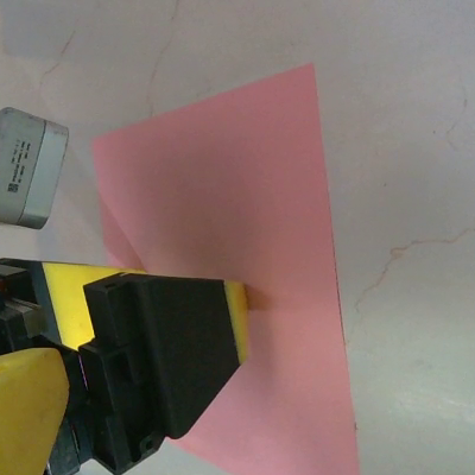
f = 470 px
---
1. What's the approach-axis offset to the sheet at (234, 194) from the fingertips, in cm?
I'd say 12.9 cm.
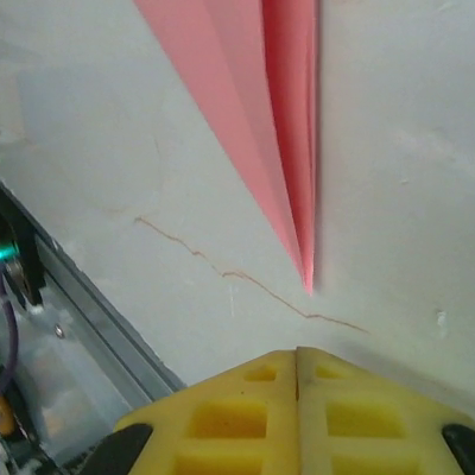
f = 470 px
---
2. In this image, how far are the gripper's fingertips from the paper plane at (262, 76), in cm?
Looks like 5.9 cm.
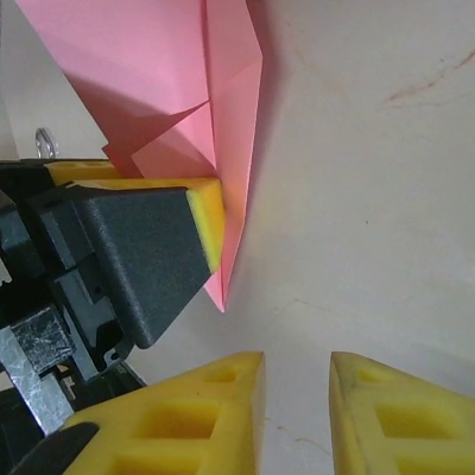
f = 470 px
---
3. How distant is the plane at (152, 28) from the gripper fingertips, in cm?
I estimate 12.7 cm.
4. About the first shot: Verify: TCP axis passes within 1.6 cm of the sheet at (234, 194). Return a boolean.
False
